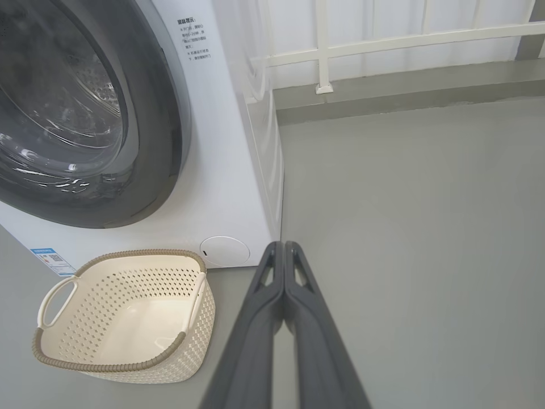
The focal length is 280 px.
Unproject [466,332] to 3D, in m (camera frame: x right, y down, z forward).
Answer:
(0.310, 0.205, 0.435)

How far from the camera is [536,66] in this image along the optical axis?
0.974 meters

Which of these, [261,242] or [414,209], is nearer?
[261,242]

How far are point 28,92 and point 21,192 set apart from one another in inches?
6.47

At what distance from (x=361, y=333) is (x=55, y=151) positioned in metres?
0.605

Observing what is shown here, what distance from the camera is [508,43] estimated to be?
1.022 metres

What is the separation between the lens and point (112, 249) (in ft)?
1.932

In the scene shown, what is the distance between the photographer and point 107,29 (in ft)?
0.943

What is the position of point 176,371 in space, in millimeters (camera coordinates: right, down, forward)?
(-143, 246, 404)

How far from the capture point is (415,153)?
2.661 ft

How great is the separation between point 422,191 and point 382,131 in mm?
320

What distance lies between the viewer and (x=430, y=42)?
3.137 ft

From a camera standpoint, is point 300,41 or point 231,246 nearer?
point 231,246

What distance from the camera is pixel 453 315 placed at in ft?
1.509

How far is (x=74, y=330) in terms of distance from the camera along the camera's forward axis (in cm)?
50.1

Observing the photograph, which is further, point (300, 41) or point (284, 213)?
point (300, 41)

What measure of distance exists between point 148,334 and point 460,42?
1398mm
